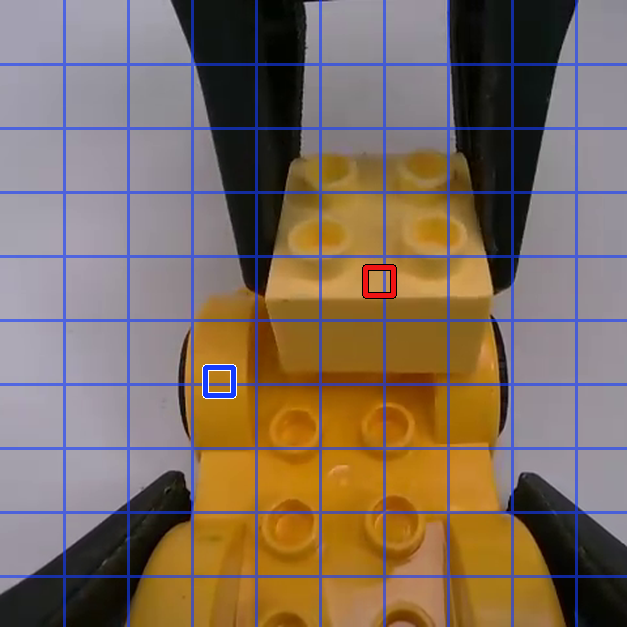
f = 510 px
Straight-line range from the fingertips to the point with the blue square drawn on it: 3.3 cm.
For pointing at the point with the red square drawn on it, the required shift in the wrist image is up.
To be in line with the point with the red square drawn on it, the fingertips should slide 0.5 cm to the right.
